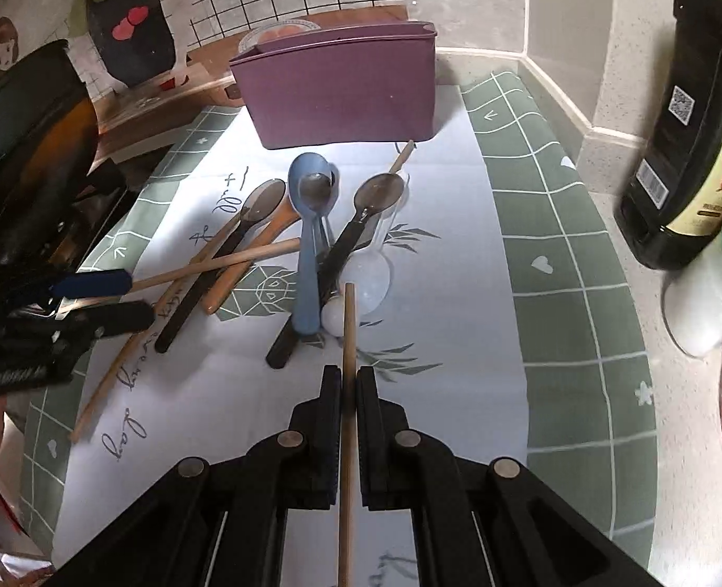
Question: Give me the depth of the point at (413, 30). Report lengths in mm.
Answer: 232 mm

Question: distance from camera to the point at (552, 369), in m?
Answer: 0.145 m

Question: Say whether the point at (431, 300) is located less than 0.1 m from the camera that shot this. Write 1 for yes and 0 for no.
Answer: 0

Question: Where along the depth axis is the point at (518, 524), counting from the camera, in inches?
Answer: 1.9 in

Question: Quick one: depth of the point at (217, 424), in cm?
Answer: 15.5 cm

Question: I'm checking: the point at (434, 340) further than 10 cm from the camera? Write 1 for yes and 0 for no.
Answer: 1

